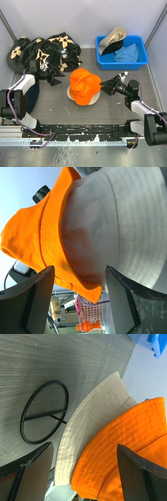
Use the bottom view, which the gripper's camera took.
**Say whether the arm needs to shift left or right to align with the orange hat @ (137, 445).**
Right!

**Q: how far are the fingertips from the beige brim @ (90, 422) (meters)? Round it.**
Around 0.07 meters to the beige brim @ (90, 422).

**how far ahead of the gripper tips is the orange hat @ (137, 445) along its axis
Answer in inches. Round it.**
I'd say 1 inch.

